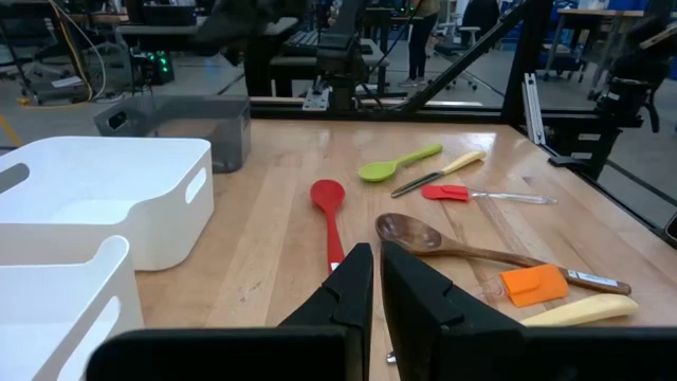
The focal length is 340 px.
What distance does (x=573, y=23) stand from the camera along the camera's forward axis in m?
4.24

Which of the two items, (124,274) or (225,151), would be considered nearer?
(124,274)

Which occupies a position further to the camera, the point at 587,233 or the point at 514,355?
the point at 587,233

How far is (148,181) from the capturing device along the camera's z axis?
406 mm

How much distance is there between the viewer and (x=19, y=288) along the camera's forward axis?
244mm

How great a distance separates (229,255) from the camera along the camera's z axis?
339mm

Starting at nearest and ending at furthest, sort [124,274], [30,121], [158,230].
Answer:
[124,274]
[158,230]
[30,121]

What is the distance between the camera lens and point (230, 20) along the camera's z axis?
41.6 centimetres

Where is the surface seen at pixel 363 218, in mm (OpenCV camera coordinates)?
(26, 29, 404)

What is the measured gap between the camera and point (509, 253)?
1.154ft

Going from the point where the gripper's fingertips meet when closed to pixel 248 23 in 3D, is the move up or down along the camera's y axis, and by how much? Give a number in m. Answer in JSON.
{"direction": "up", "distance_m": 0.232}

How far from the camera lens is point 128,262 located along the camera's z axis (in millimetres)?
222

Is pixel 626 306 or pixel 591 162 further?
pixel 591 162

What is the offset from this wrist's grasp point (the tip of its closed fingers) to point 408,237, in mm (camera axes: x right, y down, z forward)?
(58, 25, 236)

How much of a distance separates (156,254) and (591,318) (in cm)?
37.0

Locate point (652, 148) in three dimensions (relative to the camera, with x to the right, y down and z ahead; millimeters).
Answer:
(2455, -358, 2676)

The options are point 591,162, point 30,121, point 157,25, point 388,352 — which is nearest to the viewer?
point 388,352

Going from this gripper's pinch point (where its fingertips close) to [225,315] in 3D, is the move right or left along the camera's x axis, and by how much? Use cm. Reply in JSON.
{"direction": "left", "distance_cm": 10.3}

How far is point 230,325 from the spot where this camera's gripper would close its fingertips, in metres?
0.20

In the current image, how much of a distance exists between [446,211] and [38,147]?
46.8 cm

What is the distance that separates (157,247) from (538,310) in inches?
13.15

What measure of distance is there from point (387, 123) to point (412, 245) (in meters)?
0.41

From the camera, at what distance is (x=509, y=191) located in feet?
1.53

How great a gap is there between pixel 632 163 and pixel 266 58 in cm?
273.9

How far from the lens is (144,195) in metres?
0.42

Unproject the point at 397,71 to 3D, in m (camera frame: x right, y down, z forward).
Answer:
(0.608, -1.333, 3.719)

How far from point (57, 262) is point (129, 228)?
2.87 inches
